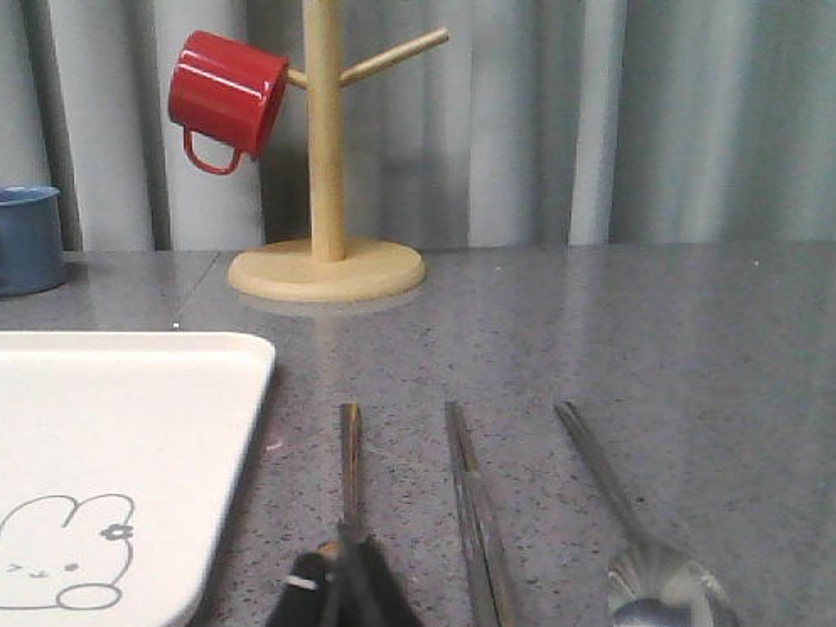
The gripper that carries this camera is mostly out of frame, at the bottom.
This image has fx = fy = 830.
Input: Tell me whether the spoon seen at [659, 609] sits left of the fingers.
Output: no
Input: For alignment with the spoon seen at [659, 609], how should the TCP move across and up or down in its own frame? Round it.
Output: right: 10 centimetres, down: 8 centimetres
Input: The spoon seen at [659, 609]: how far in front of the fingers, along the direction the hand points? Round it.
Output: 12 centimetres
